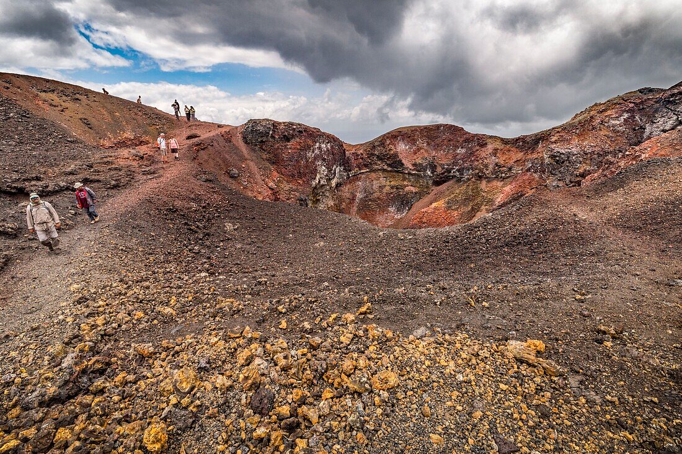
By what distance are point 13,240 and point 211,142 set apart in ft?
41.7

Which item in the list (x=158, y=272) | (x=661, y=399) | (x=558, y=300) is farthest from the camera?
(x=158, y=272)

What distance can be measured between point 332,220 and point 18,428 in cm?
1330

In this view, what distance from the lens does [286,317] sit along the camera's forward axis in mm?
7156

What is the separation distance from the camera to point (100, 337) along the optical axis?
5652 millimetres

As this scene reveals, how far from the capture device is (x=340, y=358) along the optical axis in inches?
226

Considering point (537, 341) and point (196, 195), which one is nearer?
point (537, 341)

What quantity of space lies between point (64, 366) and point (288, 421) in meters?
4.02

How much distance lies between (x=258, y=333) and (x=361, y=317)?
2602mm

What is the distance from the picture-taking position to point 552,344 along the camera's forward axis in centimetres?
561

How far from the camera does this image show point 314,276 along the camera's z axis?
9711 mm

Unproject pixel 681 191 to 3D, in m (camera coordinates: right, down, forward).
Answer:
(12.89, -1.32, 10.44)

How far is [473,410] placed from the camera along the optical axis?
454 cm

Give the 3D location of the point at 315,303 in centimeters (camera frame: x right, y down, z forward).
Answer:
(-73, 217, 782)

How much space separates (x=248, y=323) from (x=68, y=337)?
3.35m

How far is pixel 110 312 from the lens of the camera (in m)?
6.34

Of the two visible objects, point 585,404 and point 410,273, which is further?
point 410,273

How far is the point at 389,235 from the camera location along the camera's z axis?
1291 centimetres

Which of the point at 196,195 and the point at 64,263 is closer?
the point at 64,263

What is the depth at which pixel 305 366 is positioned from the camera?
5.50 meters

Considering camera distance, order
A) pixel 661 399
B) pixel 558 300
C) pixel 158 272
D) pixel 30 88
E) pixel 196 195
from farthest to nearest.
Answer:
pixel 30 88 > pixel 196 195 > pixel 158 272 > pixel 558 300 > pixel 661 399

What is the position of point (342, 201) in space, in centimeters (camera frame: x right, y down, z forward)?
(18, -304, 3262)

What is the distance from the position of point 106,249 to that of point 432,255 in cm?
1117
